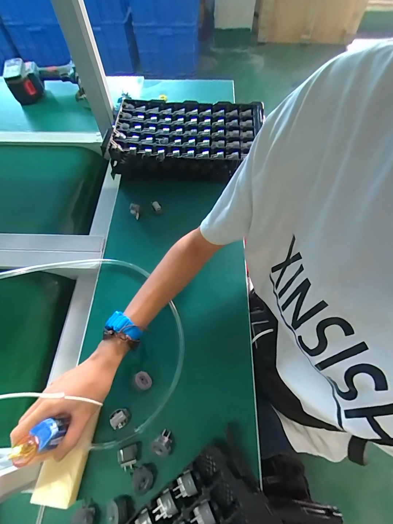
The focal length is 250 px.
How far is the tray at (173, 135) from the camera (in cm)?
60.1
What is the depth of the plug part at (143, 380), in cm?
40.0
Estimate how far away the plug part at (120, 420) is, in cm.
37.4
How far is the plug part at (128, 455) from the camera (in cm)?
35.0
